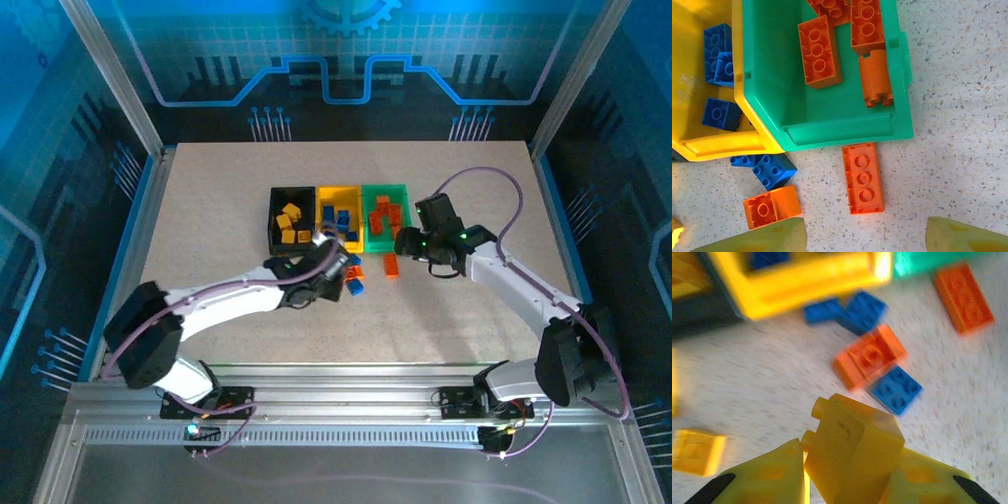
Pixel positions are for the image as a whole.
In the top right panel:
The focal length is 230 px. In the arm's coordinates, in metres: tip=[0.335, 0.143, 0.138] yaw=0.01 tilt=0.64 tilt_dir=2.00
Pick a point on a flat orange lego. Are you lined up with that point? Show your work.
Flat orange lego: pixel (863, 178)
Going straight down, the gripper lands at: (905, 196)
Offset right in the image ~ -0.038 m
Offset up in the image ~ 0.016 m
Image right, in the arm's axes = (cos(yaw), sin(yaw)) = (cos(0.01), sin(0.01)) = (1.000, 0.010)
Image up, in the arm's axes = (-sin(yaw), cos(yaw)) = (-0.010, 1.000)
Move = offset right * image right + offset up * image up = -0.038 * (1.000, 0.010) + 0.016 * (-0.010, 1.000) = (-0.038, 0.016) m
New position = tip + move = (0.335, 0.143) + (-0.038, 0.016) = (0.297, 0.159) m
Length of the move = sqrt((-0.038)**2 + 0.016**2) = 0.041 m
Lined up (within 0.02 m)? 0.041 >= 0.02, so no
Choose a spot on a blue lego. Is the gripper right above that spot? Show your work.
Blue lego: pixel (772, 169)
Going straight down, the gripper lands at: (905, 196)
Offset right in the image ~ -0.128 m
Offset up in the image ~ 0.025 m
Image right, in the arm's axes = (cos(yaw), sin(yaw)) = (cos(0.01), sin(0.01)) = (1.000, 0.010)
Image up, in the arm's axes = (-sin(yaw), cos(yaw)) = (-0.010, 1.000)
Move = offset right * image right + offset up * image up = -0.128 * (1.000, 0.010) + 0.025 * (-0.010, 1.000) = (-0.128, 0.024) m
New position = tip + move = (0.335, 0.143) + (-0.128, 0.024) = (0.207, 0.167) m
Length of the move = sqrt((-0.128)**2 + 0.024**2) = 0.130 m
Lined up (within 0.02 m)? 0.130 >= 0.02, so no
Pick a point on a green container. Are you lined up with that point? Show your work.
Green container: pixel (843, 126)
Going straight down, the gripper lands at: (905, 196)
Offset right in the image ~ -0.043 m
Offset up in the image ~ 0.059 m
Image right, in the arm's axes = (cos(yaw), sin(yaw)) = (cos(0.01), sin(0.01)) = (1.000, 0.010)
Image up, in the arm's axes = (-sin(yaw), cos(yaw)) = (-0.010, 1.000)
Move = offset right * image right + offset up * image up = -0.043 * (1.000, 0.010) + 0.059 * (-0.010, 1.000) = (-0.044, 0.059) m
New position = tip + move = (0.335, 0.143) + (-0.044, 0.059) = (0.291, 0.202) m
Length of the move = sqrt((-0.044)**2 + 0.059**2) = 0.074 m
Lined up (within 0.02 m)? 0.074 >= 0.02, so no
